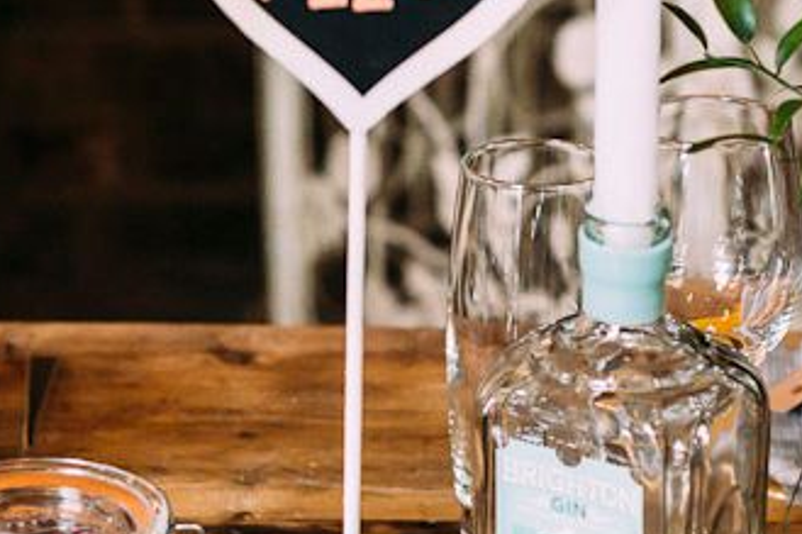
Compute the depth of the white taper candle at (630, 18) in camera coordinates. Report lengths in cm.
134.1

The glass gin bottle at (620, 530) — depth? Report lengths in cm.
136.1

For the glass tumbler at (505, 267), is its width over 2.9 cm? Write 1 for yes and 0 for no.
1

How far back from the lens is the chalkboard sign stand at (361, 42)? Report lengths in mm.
1378

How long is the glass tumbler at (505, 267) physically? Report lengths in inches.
5.9

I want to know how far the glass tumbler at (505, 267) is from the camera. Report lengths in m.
1.522

